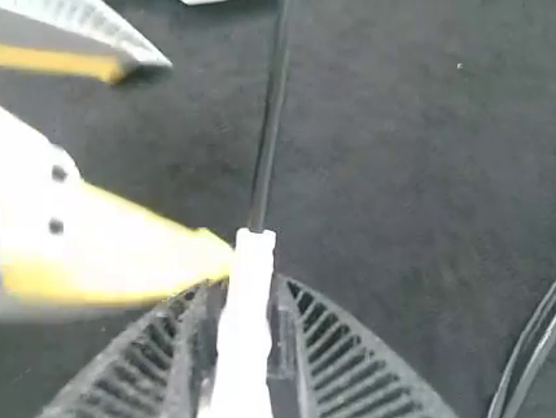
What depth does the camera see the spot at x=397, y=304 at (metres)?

Around 0.208m

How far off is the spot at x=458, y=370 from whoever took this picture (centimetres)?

Around 20.6cm

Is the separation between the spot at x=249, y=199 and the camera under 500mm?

Yes

